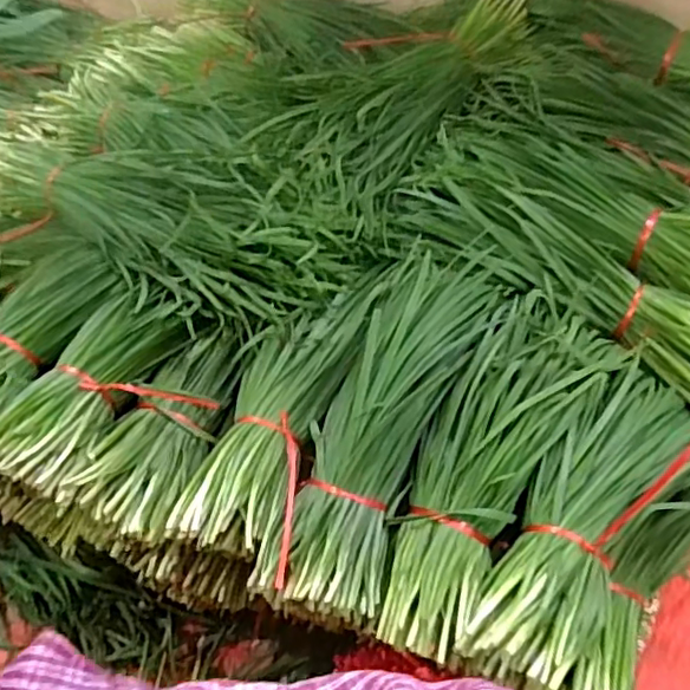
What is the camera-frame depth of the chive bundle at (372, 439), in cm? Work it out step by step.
Edge pixels: (441, 267), (306, 617)
Real size across the view ≈ 36.7 cm
Size in the image = √((441 - 306)² + (617 - 267)²) = 375 px
Focal length ≈ 670 px
Distance = focal length · real size / size in the image = 670 · 36.7 / 375 = 65.6 cm
